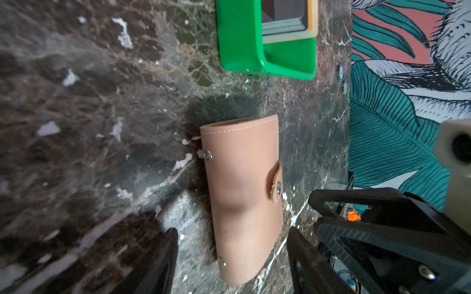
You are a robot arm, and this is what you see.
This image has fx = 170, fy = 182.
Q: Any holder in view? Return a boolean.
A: True
